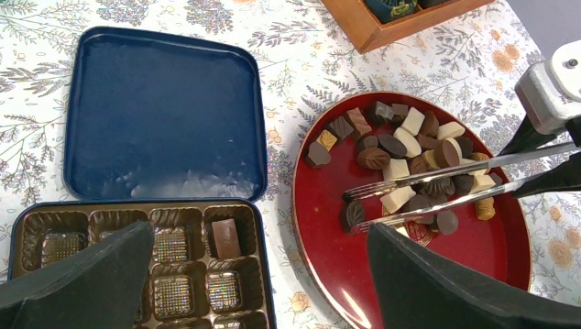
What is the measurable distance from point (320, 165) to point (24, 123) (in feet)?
0.93

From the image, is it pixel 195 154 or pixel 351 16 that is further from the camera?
pixel 351 16

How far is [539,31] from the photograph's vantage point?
73.5 cm

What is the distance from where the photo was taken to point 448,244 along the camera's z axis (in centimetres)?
45.7

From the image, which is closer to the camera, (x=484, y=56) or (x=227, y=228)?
(x=227, y=228)

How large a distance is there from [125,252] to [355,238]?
0.32 metres

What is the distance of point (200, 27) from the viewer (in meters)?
0.45

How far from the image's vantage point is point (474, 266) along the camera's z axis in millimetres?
458

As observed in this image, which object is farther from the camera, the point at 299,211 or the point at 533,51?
the point at 533,51

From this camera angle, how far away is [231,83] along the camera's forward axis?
434 millimetres

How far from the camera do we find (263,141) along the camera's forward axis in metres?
0.41

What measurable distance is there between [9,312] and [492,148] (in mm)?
590

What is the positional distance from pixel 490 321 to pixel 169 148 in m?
0.35

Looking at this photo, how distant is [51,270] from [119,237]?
0.090 feet

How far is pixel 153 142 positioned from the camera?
37.4 cm

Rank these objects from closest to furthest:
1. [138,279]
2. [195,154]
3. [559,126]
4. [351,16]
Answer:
[138,279], [559,126], [195,154], [351,16]

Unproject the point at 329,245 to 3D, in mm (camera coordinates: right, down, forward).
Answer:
(39, 82, 399)

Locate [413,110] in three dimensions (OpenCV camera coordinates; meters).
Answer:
(0.152, -0.066, 0.500)

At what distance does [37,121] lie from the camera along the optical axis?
34.1 centimetres

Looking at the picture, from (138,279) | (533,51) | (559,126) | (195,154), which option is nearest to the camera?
(138,279)

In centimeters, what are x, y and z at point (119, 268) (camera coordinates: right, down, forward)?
(-5.0, 3.0, 11.1)

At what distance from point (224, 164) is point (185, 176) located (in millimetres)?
41

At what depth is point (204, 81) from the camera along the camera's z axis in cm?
42.2
